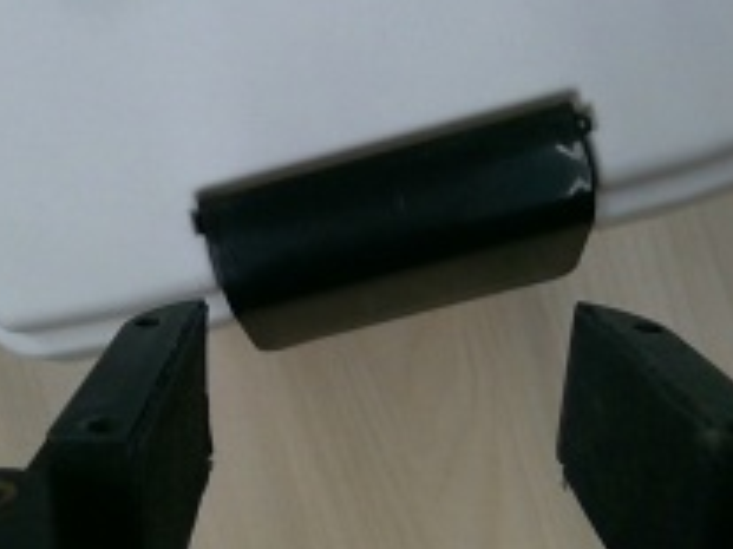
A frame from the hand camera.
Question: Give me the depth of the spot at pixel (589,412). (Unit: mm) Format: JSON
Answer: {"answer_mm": 100}

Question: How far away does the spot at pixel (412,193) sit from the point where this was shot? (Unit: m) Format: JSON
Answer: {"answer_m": 0.134}

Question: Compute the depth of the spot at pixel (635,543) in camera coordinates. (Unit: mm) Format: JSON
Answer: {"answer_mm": 86}

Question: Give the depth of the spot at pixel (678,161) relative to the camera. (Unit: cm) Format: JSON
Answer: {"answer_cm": 13.8}

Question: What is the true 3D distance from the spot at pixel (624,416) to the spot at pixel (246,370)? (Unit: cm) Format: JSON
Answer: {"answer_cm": 20.3}

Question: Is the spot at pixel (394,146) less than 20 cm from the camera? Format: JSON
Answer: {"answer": true}

